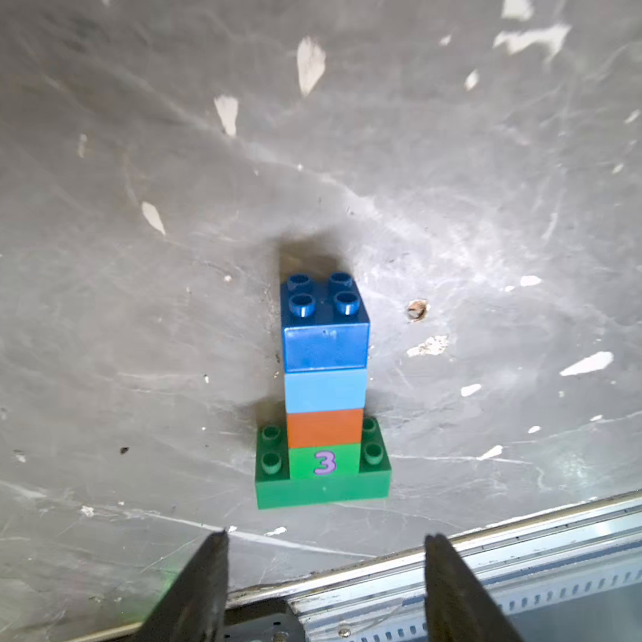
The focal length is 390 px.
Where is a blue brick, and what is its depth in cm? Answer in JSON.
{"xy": [326, 336], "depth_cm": 13.8}
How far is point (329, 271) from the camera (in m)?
0.160
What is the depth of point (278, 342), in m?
0.175
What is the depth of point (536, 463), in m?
0.244
